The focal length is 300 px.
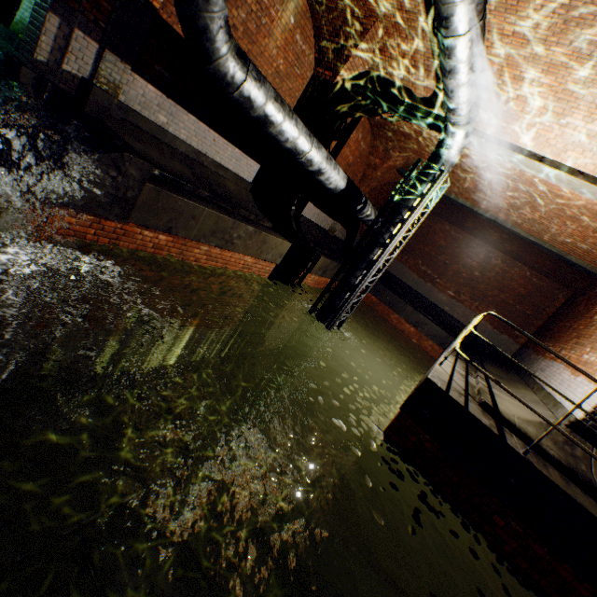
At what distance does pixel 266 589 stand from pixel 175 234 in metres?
6.44

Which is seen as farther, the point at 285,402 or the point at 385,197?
the point at 385,197

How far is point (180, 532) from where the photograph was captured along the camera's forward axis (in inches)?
215

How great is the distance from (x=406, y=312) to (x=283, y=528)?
1075 centimetres

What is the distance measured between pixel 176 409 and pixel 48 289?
4211 millimetres

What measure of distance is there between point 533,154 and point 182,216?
699 centimetres

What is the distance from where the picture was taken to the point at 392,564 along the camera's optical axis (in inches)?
185

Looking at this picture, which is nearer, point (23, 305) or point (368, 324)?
point (23, 305)

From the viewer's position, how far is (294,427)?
998cm

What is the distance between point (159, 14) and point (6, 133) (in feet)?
12.7

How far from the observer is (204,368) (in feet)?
29.2

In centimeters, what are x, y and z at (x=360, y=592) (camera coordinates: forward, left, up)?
(492, -102, -485)

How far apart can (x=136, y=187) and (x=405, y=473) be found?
6.00 m

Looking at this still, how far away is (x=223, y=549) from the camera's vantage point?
541 centimetres

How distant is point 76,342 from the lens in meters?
5.47

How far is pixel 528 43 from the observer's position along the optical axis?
14.5 ft

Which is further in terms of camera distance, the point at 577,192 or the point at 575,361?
the point at 575,361

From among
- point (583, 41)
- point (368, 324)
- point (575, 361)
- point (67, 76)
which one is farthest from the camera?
point (368, 324)

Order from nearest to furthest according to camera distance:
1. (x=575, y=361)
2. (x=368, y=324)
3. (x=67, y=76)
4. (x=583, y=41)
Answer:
(x=583, y=41)
(x=67, y=76)
(x=575, y=361)
(x=368, y=324)

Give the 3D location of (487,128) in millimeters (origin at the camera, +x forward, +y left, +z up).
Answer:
(6320, -4000, 3605)

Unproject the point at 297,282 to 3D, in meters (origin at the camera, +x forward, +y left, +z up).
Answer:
(9.98, 0.05, 0.55)

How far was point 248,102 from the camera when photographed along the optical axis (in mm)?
4477

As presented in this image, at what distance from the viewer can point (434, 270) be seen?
15914 millimetres
